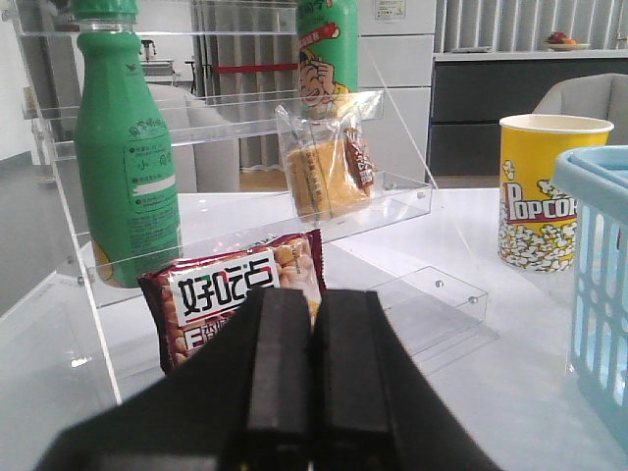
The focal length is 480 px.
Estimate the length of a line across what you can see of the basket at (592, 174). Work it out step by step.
True size ≈ 19.8 cm
Edge pixels: (590, 147), (590, 404)
Apparent size = 404 − 147 = 257 px
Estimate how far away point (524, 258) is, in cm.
58.9
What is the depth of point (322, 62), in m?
0.493
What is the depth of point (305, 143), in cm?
44.9
